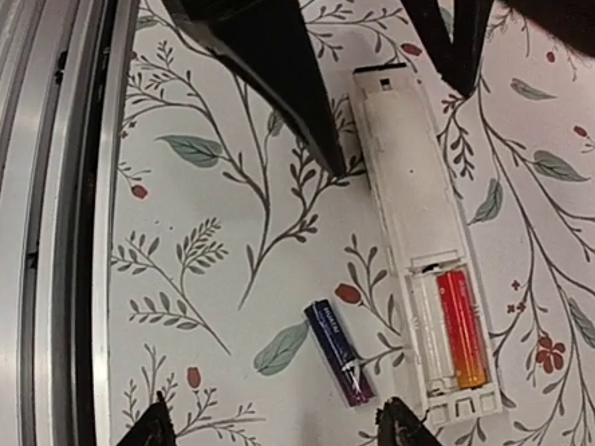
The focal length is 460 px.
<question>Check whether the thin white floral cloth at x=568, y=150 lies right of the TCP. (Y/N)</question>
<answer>Y</answer>
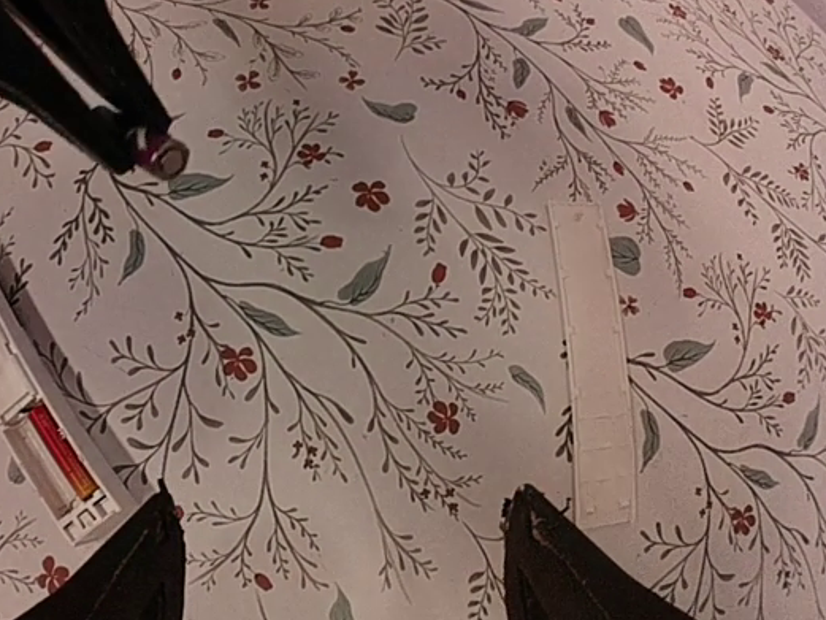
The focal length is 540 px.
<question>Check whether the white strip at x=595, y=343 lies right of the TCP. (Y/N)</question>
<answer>Y</answer>
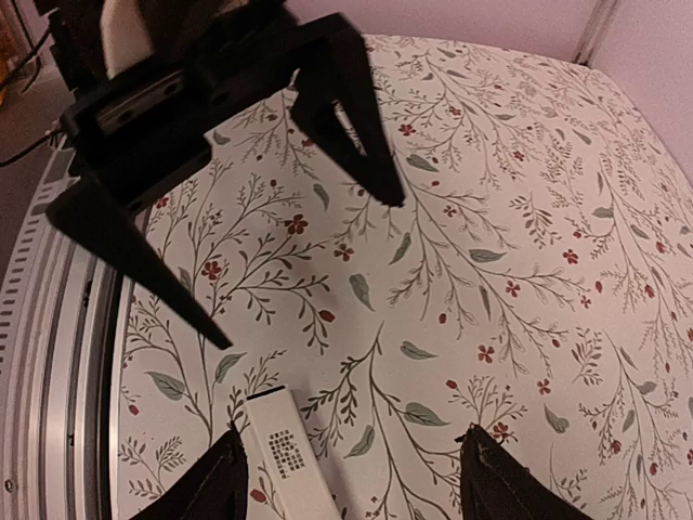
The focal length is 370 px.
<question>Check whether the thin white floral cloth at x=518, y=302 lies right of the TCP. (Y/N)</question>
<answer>Y</answer>
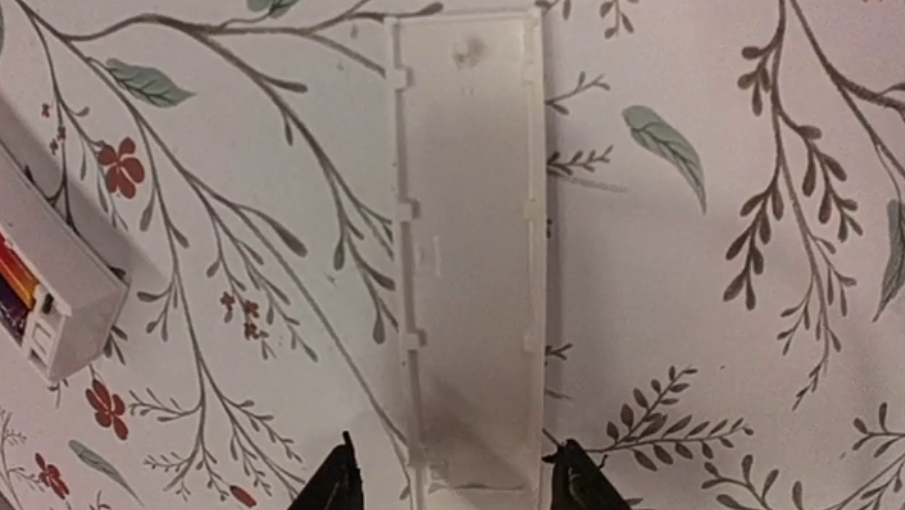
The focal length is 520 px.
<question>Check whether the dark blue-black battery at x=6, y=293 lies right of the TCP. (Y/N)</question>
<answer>N</answer>
